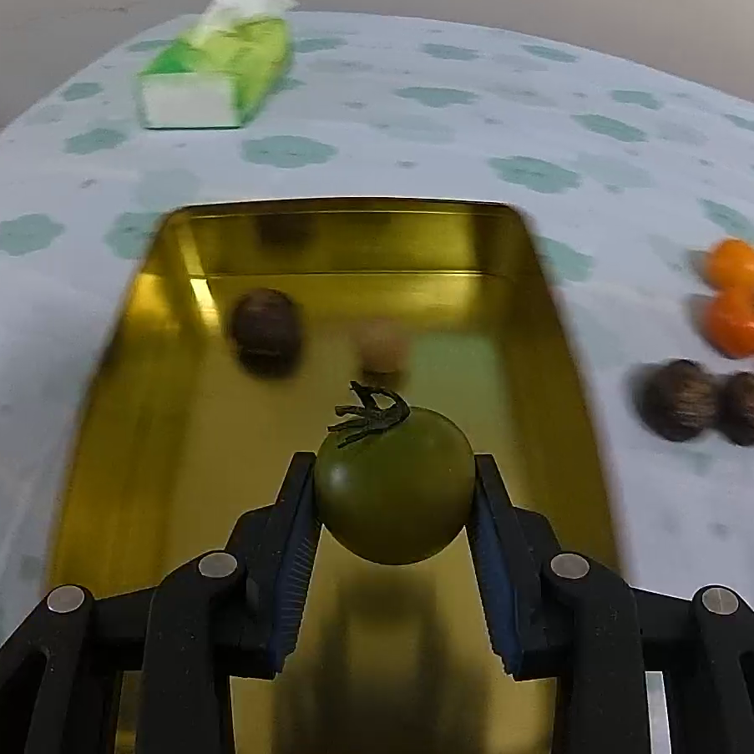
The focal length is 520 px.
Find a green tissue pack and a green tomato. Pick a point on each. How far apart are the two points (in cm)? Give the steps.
Green tissue pack: at (214, 75), depth ≈ 33.9 cm
Green tomato: at (395, 475), depth ≈ 10.1 cm
Offset across the image ≈ 26.2 cm
Depth offset = 33.9 - 10.1 = 23.8 cm
Total distance = √(offset across the image² + depth offset²) = √(26.2² + 23.8²) = 35.4 cm
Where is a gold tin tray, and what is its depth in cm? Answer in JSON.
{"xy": [390, 709], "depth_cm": 14.2}
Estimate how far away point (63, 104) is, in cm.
42.5
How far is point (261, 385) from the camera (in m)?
0.224
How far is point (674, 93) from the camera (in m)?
0.482
